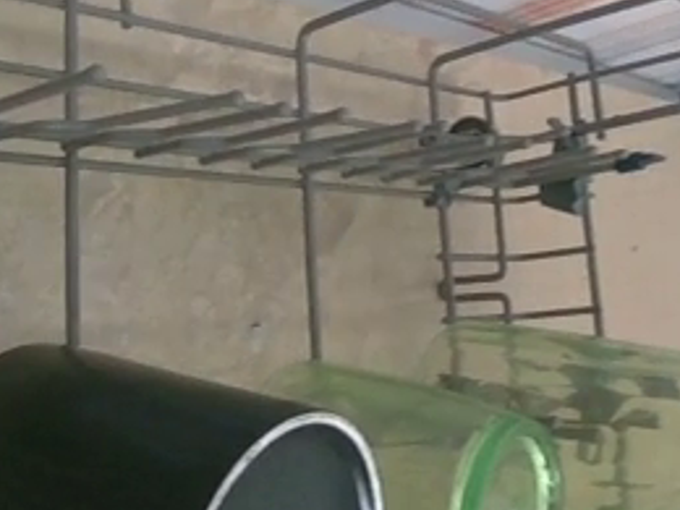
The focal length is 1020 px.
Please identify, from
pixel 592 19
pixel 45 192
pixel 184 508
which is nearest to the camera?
pixel 184 508

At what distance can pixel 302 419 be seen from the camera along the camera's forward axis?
244 millimetres

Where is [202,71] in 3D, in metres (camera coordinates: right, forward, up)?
(-0.058, 0.431, 0.078)

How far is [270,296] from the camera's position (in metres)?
0.448

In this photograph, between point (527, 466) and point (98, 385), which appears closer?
point (98, 385)

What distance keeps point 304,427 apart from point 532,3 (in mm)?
422

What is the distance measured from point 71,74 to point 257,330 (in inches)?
5.45

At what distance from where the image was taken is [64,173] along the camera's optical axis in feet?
1.244

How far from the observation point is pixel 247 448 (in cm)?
23.1

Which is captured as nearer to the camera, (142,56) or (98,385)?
(98,385)

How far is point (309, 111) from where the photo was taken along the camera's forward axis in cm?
47.8

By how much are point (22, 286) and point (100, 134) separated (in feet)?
0.194

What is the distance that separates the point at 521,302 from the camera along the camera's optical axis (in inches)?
23.31

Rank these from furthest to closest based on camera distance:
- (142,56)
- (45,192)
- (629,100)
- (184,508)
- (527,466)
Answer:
(629,100), (142,56), (45,192), (527,466), (184,508)

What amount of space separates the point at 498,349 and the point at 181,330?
0.424ft

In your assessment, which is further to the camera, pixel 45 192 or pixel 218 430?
pixel 45 192

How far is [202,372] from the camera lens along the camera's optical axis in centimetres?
41.5

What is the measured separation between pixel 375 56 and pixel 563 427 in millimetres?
220

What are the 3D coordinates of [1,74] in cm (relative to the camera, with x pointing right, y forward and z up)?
(-12.0, 36.2, 6.4)

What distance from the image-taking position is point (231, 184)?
0.438 m

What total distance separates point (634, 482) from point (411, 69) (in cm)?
25.2

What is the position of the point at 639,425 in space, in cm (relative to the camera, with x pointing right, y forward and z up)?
(11.2, 38.5, -6.3)

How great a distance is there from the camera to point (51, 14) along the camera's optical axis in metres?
0.382
